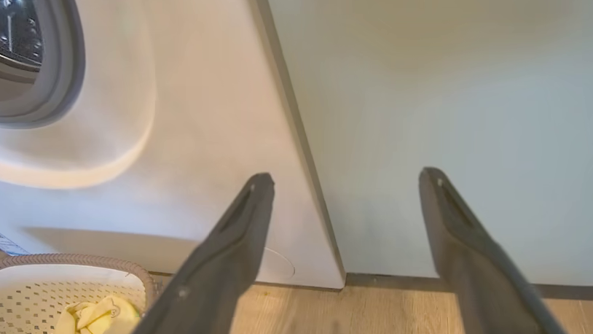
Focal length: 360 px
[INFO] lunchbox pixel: not in the image
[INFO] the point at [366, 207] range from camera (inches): 13.0
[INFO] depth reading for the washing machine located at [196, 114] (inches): 11.3
